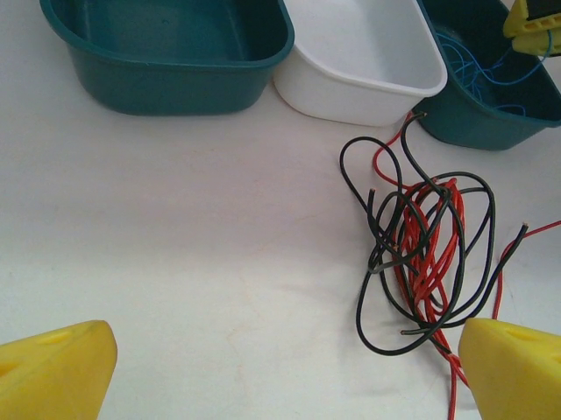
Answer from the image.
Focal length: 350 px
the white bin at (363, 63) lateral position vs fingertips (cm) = right 8.9
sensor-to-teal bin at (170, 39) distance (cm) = 30.4
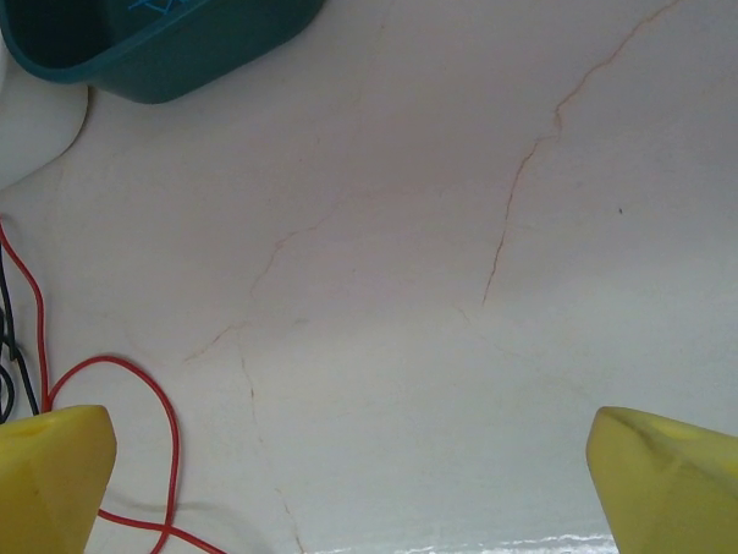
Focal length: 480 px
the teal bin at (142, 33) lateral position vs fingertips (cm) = left 8.7
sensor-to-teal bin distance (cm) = 19.8
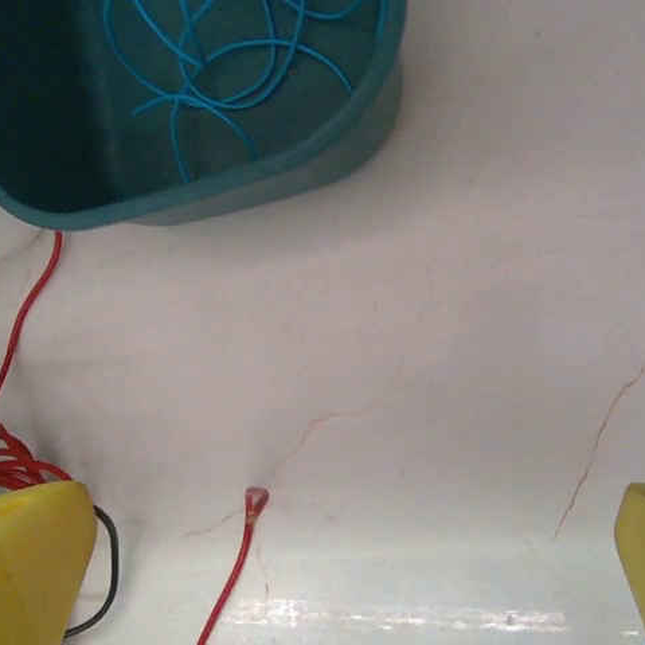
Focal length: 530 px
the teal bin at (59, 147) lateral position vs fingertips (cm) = left 12.3
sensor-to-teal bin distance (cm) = 21.8
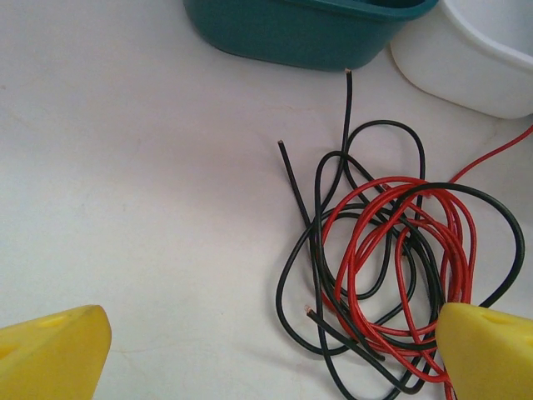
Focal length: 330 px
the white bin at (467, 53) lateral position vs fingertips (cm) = right 12.5
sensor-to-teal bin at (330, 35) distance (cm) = 19.0
